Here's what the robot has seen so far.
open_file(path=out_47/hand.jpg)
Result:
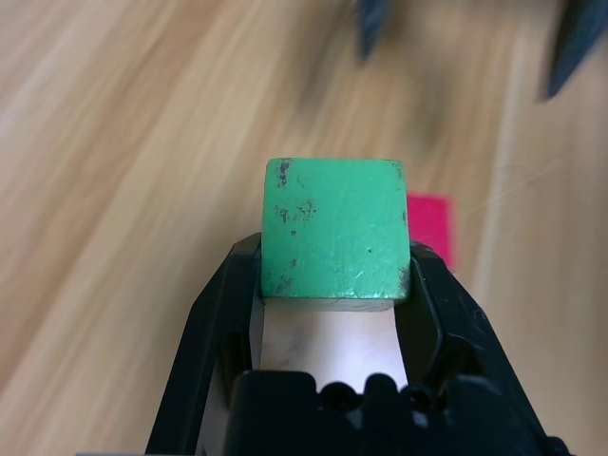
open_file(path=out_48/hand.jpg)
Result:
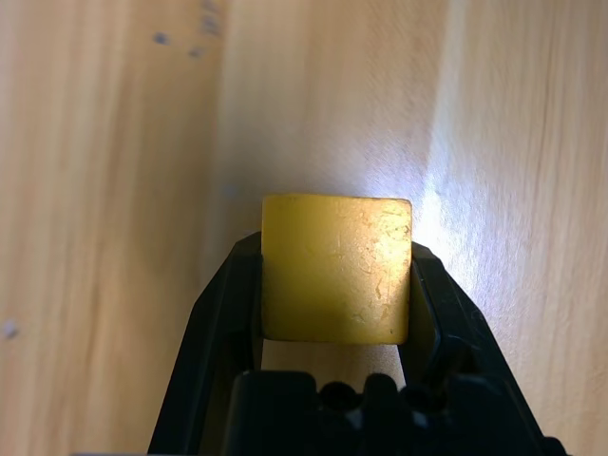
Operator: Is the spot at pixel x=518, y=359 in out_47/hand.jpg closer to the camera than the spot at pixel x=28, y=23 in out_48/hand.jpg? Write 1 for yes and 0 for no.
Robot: 0
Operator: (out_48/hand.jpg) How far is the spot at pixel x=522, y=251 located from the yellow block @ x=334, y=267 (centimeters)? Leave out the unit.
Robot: 8.0
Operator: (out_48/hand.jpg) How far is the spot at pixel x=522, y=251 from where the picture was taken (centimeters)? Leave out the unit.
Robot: 13.2
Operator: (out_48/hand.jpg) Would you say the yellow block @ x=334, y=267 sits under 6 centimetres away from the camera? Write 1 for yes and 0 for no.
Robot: 0
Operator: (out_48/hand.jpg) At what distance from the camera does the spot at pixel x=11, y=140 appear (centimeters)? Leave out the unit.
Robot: 14.3
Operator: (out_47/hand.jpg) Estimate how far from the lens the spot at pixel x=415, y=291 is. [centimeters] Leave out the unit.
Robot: 9.6
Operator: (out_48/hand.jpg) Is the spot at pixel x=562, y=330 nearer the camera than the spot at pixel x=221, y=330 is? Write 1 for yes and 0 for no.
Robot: 0
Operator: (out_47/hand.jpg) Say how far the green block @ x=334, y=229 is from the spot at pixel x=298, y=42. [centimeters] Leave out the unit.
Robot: 21.8
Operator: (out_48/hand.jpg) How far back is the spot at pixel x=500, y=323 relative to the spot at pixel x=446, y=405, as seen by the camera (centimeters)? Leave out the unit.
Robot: 7.1
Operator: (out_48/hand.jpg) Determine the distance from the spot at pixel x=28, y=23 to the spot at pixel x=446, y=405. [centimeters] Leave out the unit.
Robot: 18.7
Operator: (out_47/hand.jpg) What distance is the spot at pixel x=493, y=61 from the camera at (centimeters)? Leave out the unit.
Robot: 27.2
